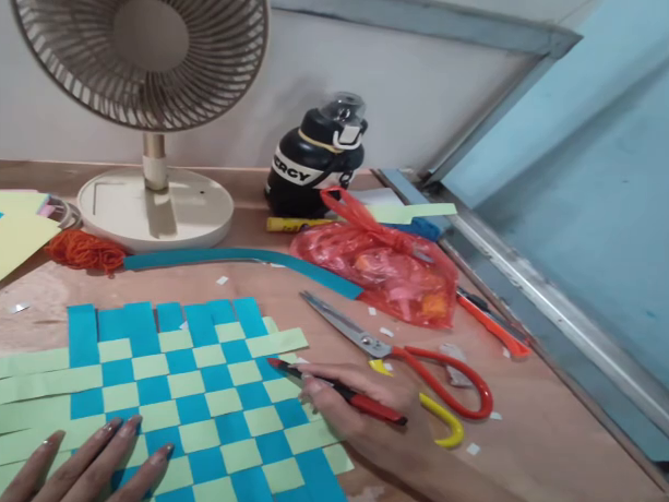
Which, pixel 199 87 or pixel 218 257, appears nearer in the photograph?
pixel 199 87

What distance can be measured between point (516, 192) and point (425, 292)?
489mm

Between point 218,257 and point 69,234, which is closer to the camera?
point 69,234

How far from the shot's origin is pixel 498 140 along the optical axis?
0.861 meters

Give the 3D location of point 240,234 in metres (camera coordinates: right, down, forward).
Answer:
(-0.126, -0.030, 0.453)

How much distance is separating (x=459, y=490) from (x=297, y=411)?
5.12 inches

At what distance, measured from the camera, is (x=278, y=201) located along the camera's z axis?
50.1 cm

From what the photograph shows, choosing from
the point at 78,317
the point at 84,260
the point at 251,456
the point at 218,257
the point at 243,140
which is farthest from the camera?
the point at 243,140

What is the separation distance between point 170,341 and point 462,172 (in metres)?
0.829

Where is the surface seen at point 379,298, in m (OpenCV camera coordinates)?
(0.051, 0.077, 0.436)

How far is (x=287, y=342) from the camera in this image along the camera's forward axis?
34.0 cm

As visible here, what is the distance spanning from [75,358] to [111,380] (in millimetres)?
44

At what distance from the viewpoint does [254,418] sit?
0.269 meters

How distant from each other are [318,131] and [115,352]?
383mm

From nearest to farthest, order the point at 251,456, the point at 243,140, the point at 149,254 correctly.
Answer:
the point at 251,456
the point at 149,254
the point at 243,140

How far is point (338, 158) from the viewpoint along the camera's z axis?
42.9 centimetres

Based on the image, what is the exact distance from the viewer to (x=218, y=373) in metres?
0.291

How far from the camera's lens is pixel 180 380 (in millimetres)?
271

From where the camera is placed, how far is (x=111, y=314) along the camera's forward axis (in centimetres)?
29.2

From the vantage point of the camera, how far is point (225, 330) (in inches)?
12.92

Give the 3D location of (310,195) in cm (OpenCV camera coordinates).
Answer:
(-3.7, -10.1, 50.1)

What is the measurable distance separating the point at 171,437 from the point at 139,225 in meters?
0.288
